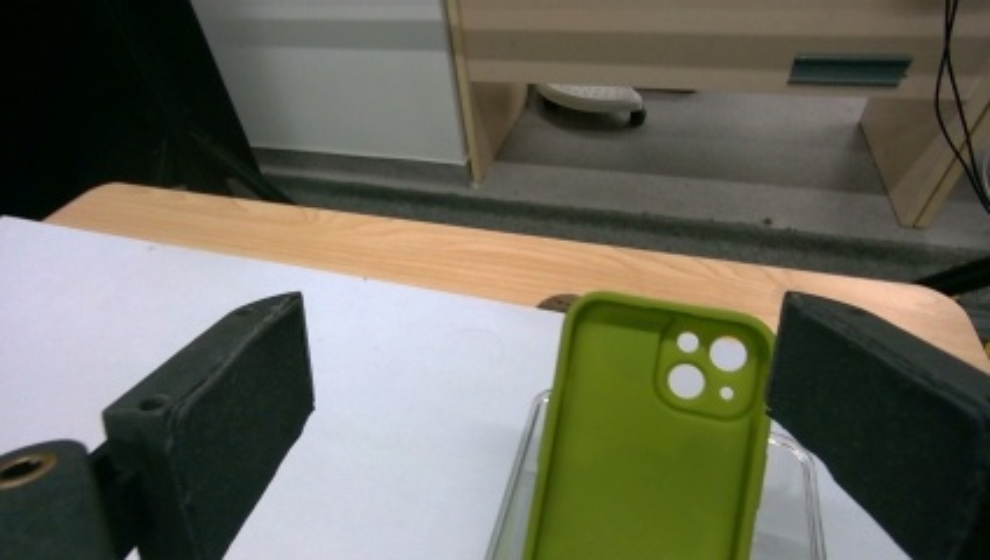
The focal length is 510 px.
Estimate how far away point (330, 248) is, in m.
0.441
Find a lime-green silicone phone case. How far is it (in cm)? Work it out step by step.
Position in the image: (657, 423)
Opposite edges: (548, 422), (764, 456)
Size in the image = √((764 − 548)² + (456 − 422)²) = 219 px
True size ≈ 7.5 cm
Distance from the camera = focal length × true size ÷ size in the image = 510 × 7.5 ÷ 219 = 17.5 cm
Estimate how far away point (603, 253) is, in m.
0.400
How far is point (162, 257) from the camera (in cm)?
41.9
